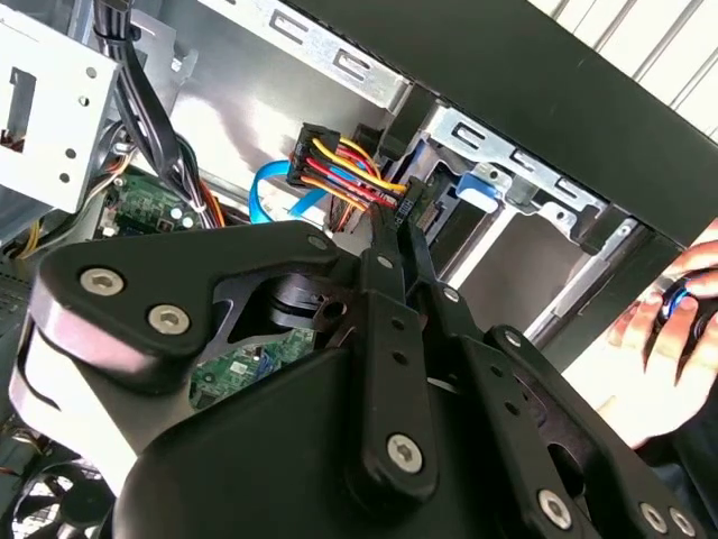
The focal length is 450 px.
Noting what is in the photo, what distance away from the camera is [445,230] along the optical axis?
0.627ft

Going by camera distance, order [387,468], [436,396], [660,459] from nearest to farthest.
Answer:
[387,468] → [436,396] → [660,459]

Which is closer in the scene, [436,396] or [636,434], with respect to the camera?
[436,396]

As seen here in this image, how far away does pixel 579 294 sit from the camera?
0.192 metres

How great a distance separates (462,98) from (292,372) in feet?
0.351

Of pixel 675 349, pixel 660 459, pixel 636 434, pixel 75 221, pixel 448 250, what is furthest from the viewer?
pixel 660 459

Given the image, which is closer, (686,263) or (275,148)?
(275,148)

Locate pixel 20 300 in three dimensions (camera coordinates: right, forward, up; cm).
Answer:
(-22.7, 29.6, -2.3)

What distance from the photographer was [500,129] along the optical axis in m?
0.150

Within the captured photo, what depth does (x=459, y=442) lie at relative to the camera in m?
0.083

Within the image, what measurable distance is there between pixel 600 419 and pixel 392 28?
122 mm

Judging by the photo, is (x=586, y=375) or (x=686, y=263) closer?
(x=686, y=263)

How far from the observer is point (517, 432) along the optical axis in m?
0.080

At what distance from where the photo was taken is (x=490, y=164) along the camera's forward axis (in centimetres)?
17.1

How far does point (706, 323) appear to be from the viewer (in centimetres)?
36.2

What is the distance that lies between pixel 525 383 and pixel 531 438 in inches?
1.25

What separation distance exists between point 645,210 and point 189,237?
0.539ft

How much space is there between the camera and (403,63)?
138mm

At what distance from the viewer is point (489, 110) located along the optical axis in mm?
146

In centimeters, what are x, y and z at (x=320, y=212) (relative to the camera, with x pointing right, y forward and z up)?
(-2.7, 31.9, 3.8)

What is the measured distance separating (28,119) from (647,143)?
0.217m

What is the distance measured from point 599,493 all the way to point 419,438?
4.7 cm

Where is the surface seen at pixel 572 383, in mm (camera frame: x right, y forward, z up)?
(225, 461, -123)
